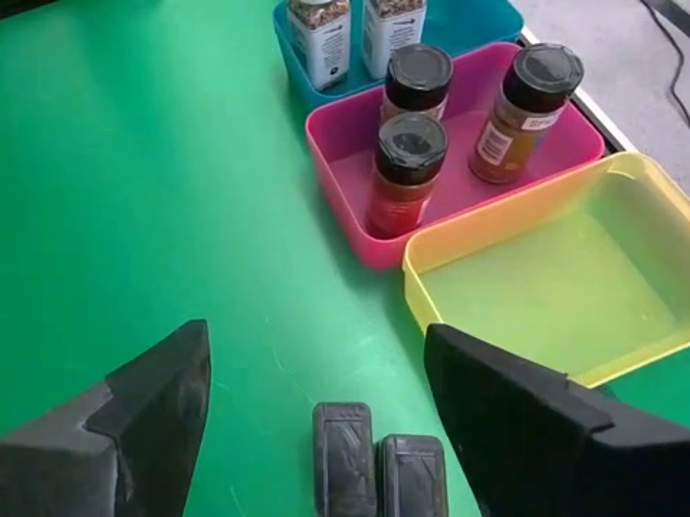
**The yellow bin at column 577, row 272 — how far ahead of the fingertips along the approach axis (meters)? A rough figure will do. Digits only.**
0.23

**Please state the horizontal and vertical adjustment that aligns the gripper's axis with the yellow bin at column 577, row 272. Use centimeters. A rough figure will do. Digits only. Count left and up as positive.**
-22, -8

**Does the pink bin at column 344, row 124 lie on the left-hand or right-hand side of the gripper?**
right

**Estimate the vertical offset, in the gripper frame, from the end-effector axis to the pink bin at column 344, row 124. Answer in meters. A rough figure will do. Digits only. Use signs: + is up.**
0.03

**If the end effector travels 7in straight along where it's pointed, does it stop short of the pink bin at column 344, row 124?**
Yes

